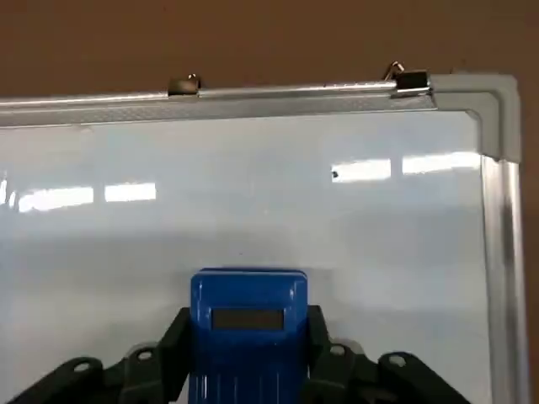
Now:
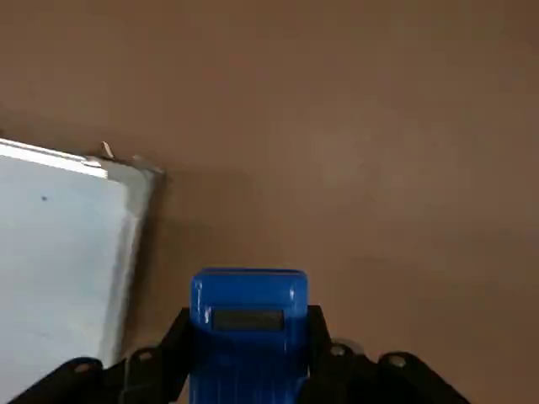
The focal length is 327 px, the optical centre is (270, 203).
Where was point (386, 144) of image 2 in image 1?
out of view
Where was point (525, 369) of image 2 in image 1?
out of view
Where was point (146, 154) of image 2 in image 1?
[483, 65]
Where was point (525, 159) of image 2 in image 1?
out of view
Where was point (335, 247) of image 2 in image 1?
out of view
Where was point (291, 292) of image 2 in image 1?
moved
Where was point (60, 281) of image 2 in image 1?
[405, 323]
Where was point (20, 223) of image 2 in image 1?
[315, 233]
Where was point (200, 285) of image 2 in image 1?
moved
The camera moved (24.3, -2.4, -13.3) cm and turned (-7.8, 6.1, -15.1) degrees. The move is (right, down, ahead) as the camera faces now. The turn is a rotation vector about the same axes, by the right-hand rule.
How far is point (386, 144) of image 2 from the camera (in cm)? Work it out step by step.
Match in image 1: out of view, so can't triangulate
Depth: about 33.2 cm
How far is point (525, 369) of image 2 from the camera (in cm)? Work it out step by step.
Match in image 1: out of view, so can't triangulate
Depth: about 36.4 cm
